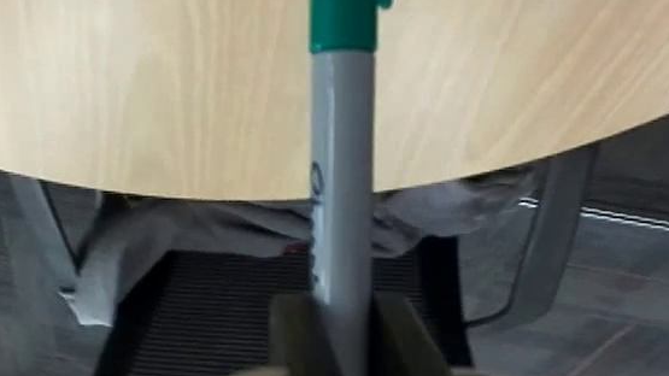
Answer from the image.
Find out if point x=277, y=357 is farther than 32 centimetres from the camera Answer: Nope
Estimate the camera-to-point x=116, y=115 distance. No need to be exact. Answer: 60 centimetres
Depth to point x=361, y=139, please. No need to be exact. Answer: 16 centimetres
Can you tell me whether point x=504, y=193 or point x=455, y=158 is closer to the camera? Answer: Point x=455, y=158
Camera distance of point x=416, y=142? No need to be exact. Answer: 61 centimetres
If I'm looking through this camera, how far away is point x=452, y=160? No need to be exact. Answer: 63 centimetres
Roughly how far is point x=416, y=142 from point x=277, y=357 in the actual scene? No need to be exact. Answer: 47 centimetres
